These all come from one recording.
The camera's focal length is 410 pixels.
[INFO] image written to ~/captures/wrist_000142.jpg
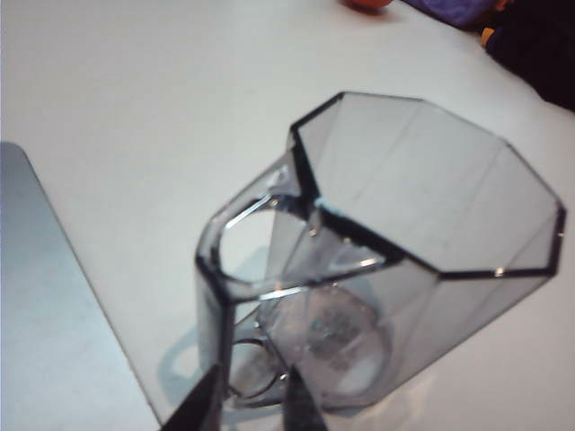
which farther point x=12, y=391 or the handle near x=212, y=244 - Point x=12, y=391
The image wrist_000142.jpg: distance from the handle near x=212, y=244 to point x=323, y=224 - 26 millimetres
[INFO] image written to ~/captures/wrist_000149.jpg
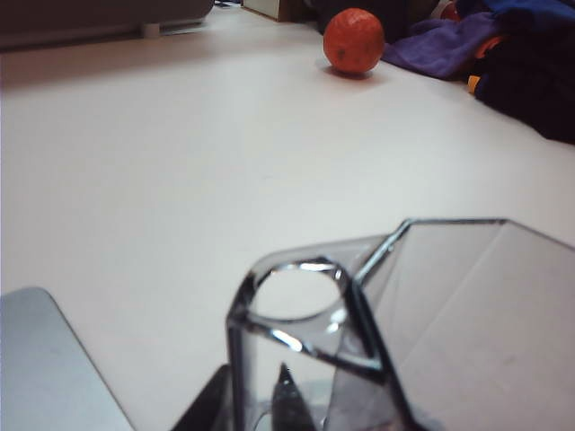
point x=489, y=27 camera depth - 533 millimetres
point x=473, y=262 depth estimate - 266 millimetres
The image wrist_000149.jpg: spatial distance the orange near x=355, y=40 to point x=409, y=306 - 377 millimetres
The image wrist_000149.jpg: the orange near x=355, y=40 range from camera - 497 millimetres
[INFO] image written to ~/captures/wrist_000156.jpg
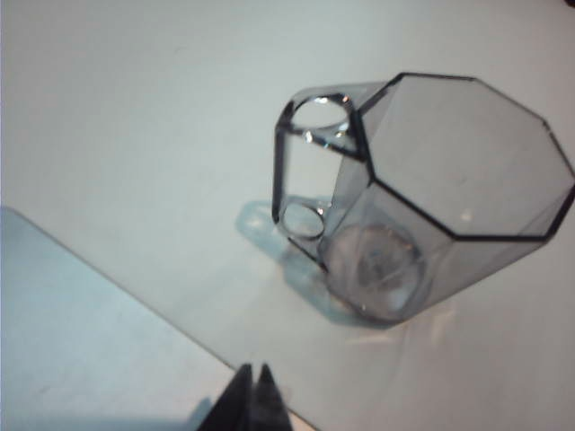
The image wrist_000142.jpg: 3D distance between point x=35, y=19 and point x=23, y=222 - 246 millimetres
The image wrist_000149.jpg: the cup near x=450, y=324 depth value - 222 millimetres
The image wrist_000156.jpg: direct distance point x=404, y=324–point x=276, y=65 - 208 millimetres
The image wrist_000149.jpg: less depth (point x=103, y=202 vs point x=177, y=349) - Point x=177, y=349
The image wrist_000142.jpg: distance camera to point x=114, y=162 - 235 millimetres
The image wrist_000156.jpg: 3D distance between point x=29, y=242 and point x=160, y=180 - 75 millimetres
